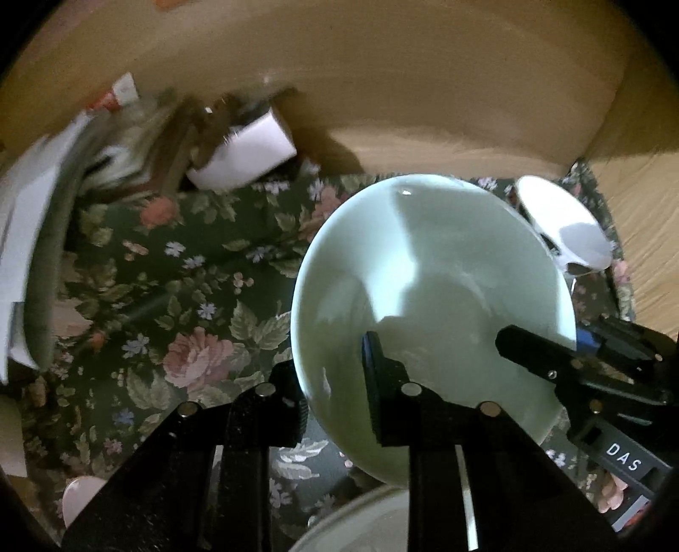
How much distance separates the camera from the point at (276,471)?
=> Around 0.128 meters.
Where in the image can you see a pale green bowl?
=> (432,306)
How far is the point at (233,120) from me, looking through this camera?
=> That's 0.134 meters.
